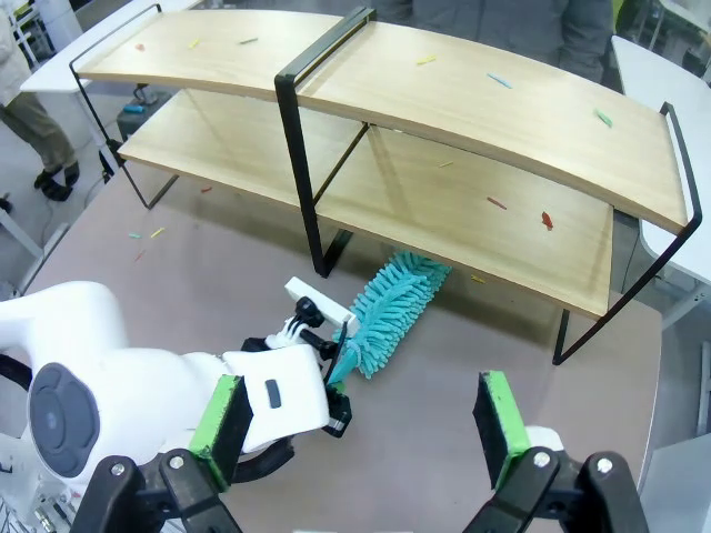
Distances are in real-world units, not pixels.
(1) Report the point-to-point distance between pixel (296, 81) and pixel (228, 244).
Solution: Around 0.402 m, point to point.
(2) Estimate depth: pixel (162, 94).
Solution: About 1.773 m.
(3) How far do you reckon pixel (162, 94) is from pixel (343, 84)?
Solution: Roughly 1.876 m.
